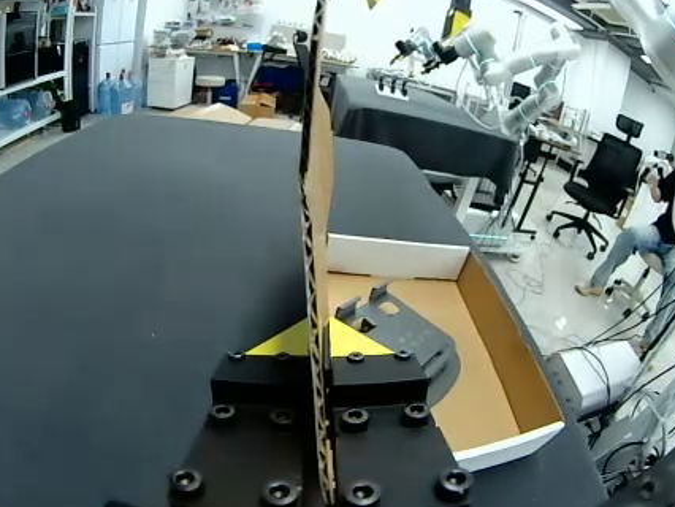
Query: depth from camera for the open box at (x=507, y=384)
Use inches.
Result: roughly 8.5 inches
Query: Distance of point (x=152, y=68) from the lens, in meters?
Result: roughly 2.965 meters
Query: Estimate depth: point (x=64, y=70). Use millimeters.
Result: roughly 2139 millimeters
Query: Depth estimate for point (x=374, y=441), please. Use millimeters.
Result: roughly 62 millimeters
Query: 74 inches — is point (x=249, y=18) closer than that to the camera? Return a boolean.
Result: false
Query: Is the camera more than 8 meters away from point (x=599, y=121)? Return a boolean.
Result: false
